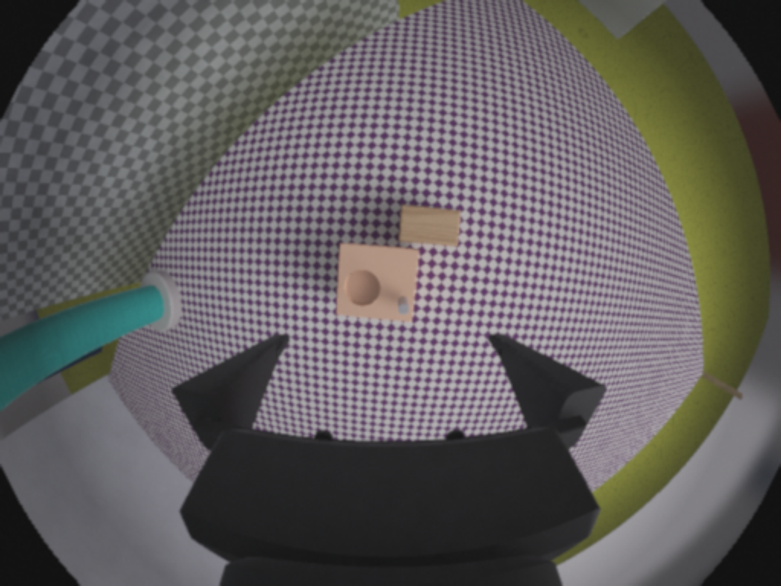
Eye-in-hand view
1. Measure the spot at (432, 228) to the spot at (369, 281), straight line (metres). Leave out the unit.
0.07
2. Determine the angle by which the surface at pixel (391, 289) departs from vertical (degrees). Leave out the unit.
89
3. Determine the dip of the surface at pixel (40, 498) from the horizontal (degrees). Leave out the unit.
90
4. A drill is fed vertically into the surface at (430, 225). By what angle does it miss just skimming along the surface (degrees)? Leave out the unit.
90
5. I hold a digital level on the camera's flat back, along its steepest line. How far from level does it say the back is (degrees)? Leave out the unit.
11
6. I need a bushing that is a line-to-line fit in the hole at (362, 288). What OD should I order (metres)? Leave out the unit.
0.03
